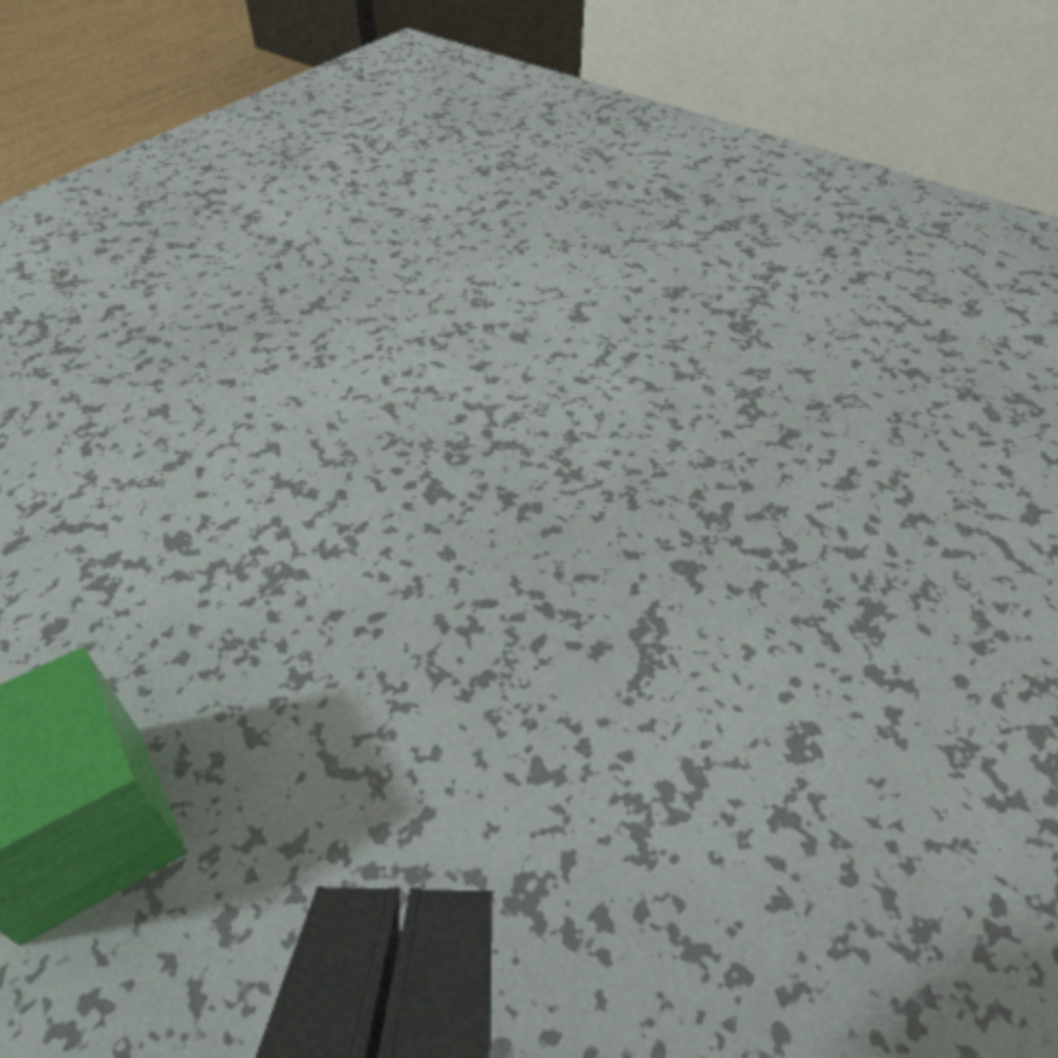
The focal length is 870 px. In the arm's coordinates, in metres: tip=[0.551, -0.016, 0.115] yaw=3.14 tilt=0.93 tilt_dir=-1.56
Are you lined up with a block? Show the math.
Block: pixel (38, 799)
Where the gripper would land if lowered vertically: below the picture
Error right in the picture ~ -0.062 m
Error up in the picture ~ 0.032 m
Picture right, in the arm's axes = (cos(yaw), sin(yaw)) = (cos(3.14), sin(3.14)) = (-1.000, 0.002)
Picture up, in the arm's axes = (-sin(yaw), cos(yaw)) = (-0.002, -1.000)
Move = error right * picture right + error up * picture up = -0.062 * (-1.000, 0.002) + 0.032 * (-0.002, -1.000) = (0.062, -0.032) m
Target = tip + move = (0.551, -0.016) + (0.062, -0.032) = (0.613, -0.048) m
Length of the move = sqrt(0.062**2 + (-0.032)**2) = 0.070 m
Lined up (within 0.02 m)? 0.070 >= 0.02, so no
